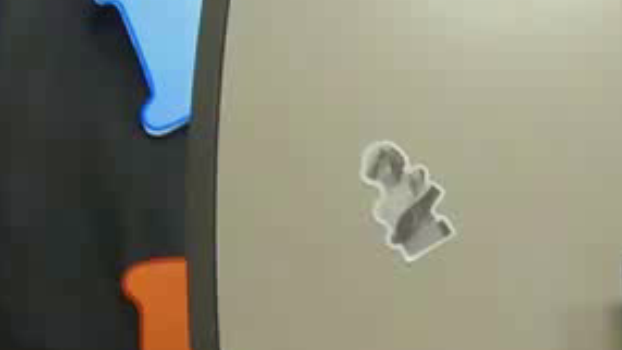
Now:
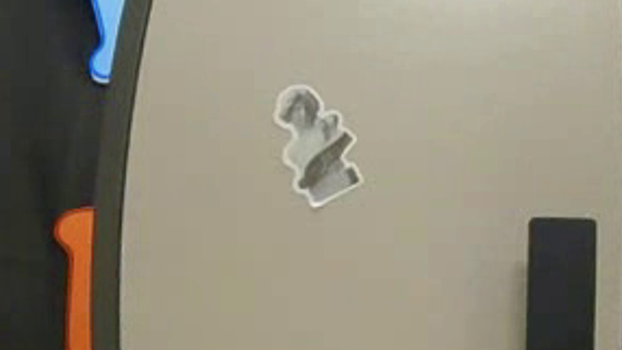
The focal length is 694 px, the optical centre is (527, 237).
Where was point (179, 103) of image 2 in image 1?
[261, 162]
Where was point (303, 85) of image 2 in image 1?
[387, 142]
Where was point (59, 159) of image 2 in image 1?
[120, 212]
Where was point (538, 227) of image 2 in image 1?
out of view
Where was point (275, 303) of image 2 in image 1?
out of view
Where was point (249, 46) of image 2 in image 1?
[325, 103]
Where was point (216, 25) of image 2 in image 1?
[289, 83]
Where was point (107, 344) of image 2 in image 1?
out of view
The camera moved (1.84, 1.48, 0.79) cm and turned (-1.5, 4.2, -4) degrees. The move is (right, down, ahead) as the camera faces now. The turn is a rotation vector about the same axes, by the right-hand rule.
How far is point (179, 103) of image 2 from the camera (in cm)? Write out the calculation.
Match in image 1: (261, 162)
Lens distortion: too large to triangulate
Estimated depth ~ 29.4 cm
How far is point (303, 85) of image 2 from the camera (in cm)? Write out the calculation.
Match in image 1: (387, 142)
Lens distortion: too large to triangulate
Estimated depth ~ 30.5 cm
